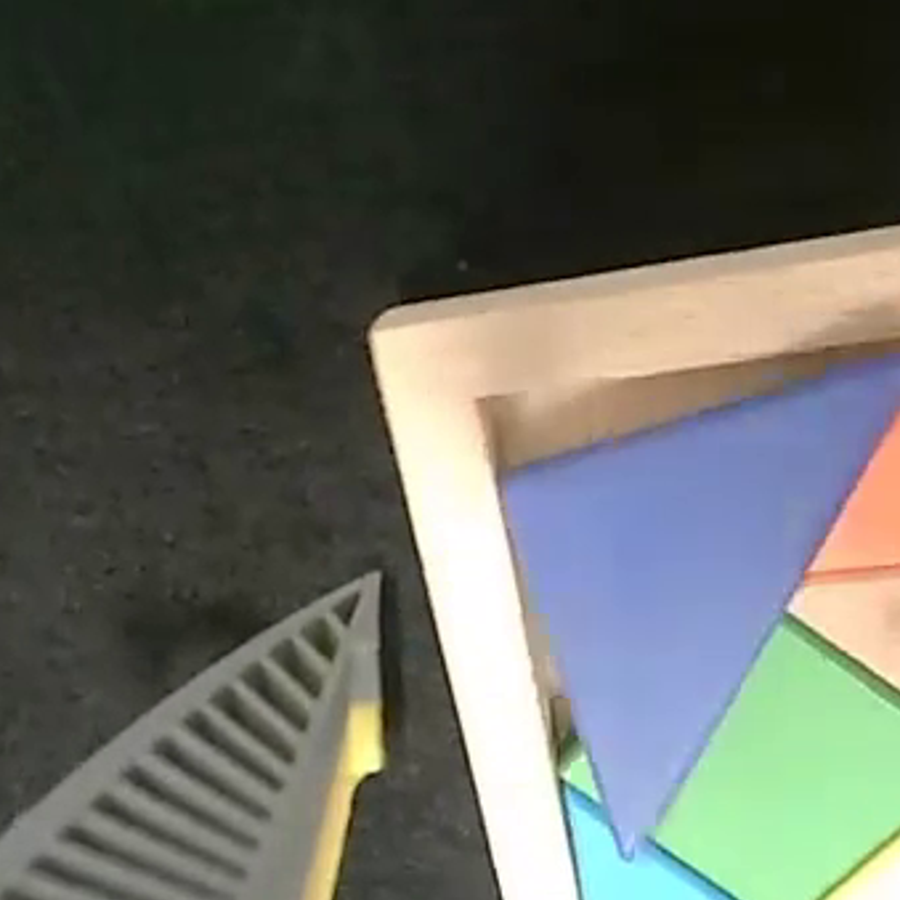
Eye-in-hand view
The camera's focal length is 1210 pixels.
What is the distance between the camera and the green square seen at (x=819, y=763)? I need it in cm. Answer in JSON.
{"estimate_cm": 13.7}

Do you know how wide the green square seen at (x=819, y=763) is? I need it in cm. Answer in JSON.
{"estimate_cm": 2.3}

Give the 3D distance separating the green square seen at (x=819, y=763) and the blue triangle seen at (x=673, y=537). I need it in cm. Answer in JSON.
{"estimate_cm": 3.6}

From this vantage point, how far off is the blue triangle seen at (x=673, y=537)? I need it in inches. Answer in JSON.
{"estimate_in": 4.8}

